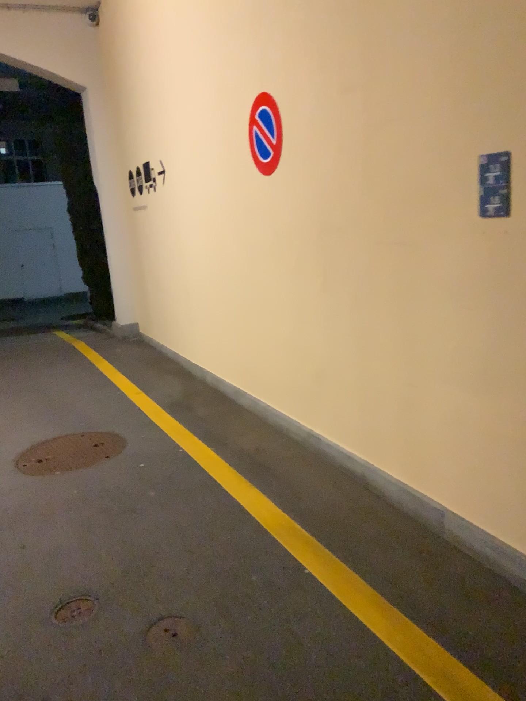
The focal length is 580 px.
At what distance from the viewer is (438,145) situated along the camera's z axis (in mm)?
2332

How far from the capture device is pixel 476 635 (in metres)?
2.06

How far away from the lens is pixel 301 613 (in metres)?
2.25

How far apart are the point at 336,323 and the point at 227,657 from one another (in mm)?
1834

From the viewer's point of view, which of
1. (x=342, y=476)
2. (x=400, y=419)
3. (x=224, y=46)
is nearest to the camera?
(x=400, y=419)

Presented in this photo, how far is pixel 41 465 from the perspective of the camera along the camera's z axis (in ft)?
13.0

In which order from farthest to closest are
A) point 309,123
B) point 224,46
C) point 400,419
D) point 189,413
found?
point 189,413
point 224,46
point 309,123
point 400,419

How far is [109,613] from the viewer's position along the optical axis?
235 centimetres

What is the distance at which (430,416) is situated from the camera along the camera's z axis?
2678 mm

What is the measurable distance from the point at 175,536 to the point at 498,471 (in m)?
1.56

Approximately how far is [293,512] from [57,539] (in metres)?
1.21

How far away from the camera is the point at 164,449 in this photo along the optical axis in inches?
161

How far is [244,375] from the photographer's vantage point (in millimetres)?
4738

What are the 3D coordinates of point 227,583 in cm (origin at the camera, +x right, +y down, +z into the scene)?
(-15, 103, 248)

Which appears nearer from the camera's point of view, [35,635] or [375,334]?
[35,635]

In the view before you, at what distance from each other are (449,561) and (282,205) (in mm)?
2261

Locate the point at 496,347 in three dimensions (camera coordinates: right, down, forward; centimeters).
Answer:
(91, 2, 225)

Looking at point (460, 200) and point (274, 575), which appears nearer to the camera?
point (460, 200)

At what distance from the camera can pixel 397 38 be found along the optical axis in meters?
2.44

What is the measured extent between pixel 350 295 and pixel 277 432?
1442mm

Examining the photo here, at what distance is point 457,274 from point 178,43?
379 centimetres

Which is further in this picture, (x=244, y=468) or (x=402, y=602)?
(x=244, y=468)

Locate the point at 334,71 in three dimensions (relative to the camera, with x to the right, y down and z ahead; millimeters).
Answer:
(362, -1359, 2891)
